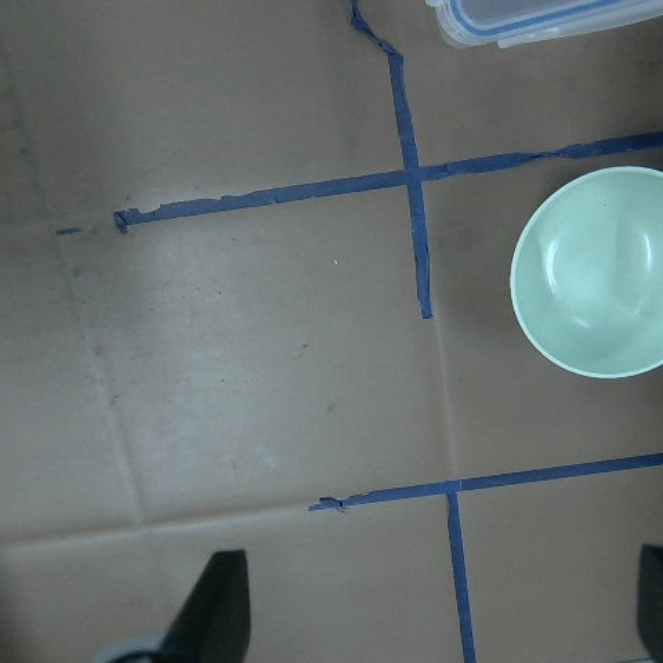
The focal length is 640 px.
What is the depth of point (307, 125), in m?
0.42
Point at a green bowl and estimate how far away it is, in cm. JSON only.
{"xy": [618, 276], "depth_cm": 44.9}
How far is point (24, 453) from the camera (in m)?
0.48
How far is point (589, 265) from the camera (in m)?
0.45
